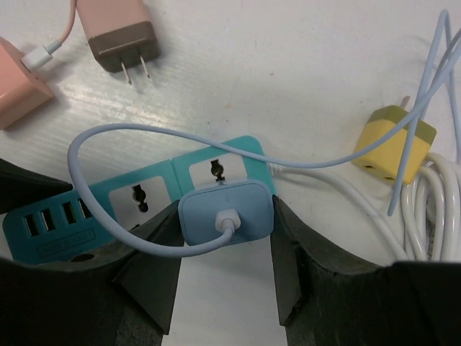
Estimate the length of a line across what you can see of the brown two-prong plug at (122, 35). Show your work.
Real span ≈ 3.8 cm
Endpoints: (89, 46), (153, 26)
Apparent span = √((153 − 89)² + (46 − 26)²) = 67 px
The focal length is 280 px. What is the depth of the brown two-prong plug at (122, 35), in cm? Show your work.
Depth = focal length × real span ÷ apparent span = 280 × 3.8 ÷ 67 = 15.9 cm
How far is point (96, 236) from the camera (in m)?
0.160
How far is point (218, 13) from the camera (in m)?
0.191
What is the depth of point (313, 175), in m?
0.201
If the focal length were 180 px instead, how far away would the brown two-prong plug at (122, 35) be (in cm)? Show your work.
Depth = focal length × real span ÷ apparent span = 180 × 3.8 ÷ 67 = 10.2 cm
